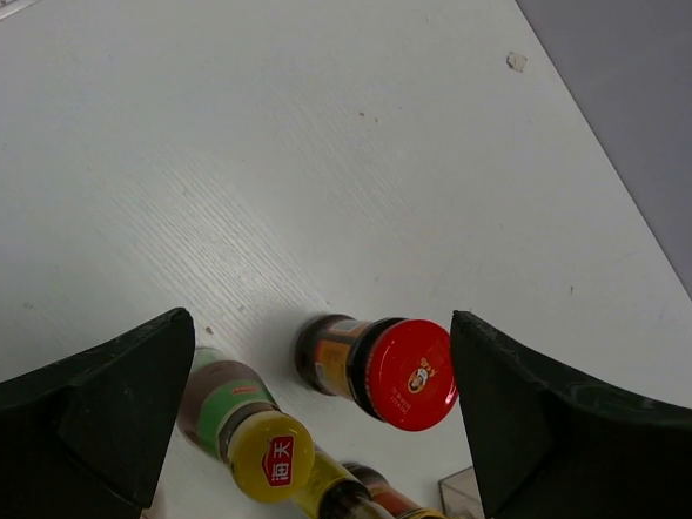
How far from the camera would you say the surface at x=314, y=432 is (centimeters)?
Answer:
37.9 centimeters.
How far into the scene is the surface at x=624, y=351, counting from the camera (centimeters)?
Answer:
56.6 centimeters.
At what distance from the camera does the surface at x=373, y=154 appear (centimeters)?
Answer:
42.5 centimeters.
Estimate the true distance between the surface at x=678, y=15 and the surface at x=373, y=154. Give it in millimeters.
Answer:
321 millimeters.
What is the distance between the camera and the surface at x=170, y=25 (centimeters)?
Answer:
35.3 centimeters.
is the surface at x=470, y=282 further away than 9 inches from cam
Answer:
Yes.
